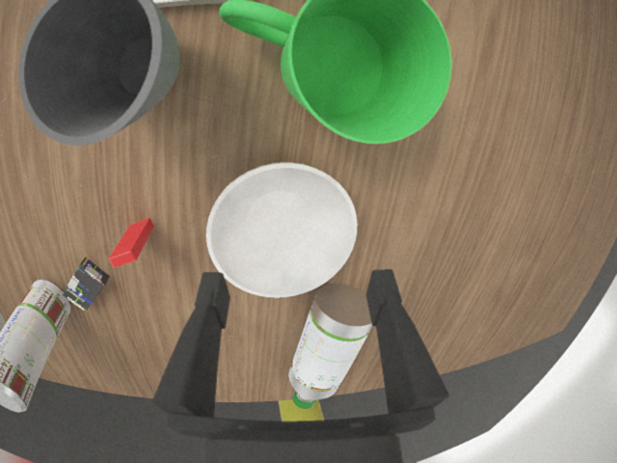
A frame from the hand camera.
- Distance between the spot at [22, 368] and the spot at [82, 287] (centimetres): 10 cm
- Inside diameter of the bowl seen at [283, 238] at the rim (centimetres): 11 cm
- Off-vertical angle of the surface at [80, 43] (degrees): 8°
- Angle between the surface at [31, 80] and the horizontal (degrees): 89°
